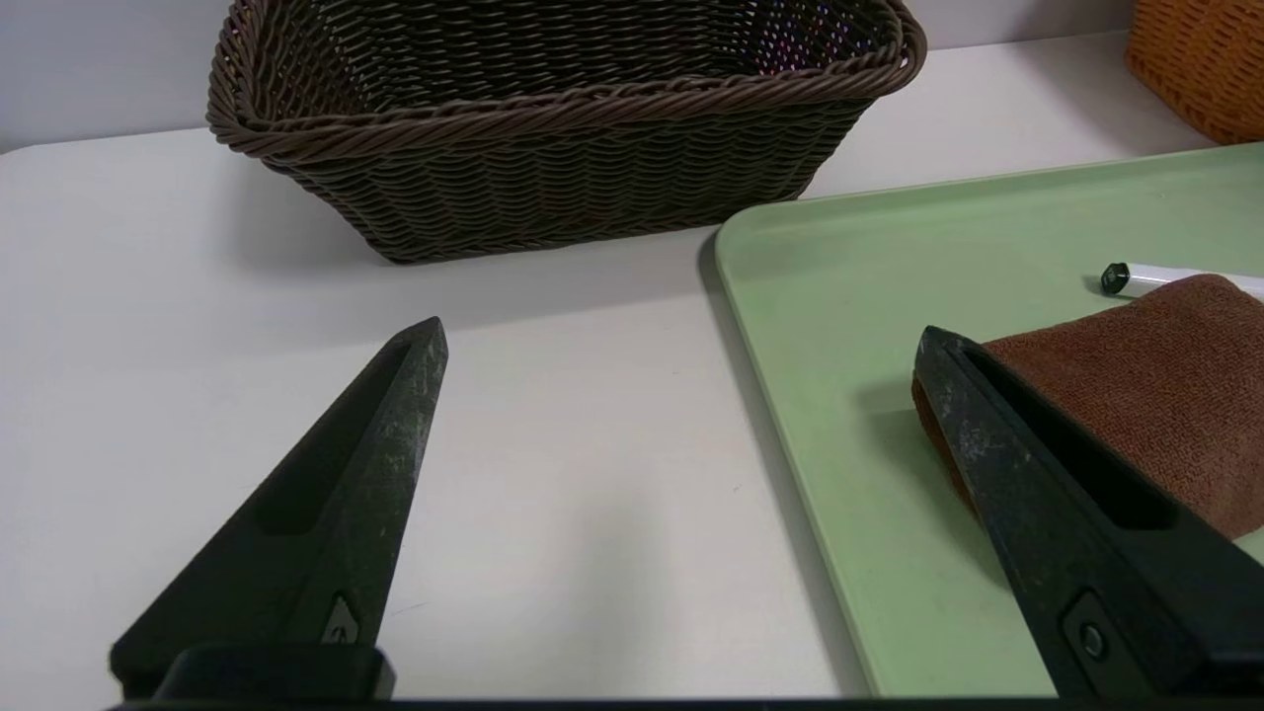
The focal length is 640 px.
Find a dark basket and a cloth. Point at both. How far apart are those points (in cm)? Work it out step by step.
Dark basket: at (553, 109), depth ≈ 24.0 cm
Cloth: at (1145, 396), depth ≈ 20.2 cm
Gap in the image plane ≈ 22.1 cm
Depth gap = 24.0 − 20.2 = 3.8 cm
Distance = √(gap in the image plane² + depth gap²) = √(22.1² + 3.8²) = 22.4 cm
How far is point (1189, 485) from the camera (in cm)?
19.2
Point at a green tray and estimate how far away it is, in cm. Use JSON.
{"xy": [869, 228], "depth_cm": 33.9}
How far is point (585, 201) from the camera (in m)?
0.309
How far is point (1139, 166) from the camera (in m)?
0.358
